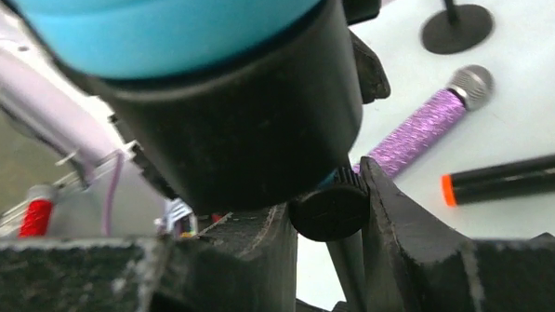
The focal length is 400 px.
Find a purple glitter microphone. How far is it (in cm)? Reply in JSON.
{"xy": [465, 94], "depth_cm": 47.2}
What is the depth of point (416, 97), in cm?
55.5
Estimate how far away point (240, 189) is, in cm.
7.5
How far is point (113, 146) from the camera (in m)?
0.787
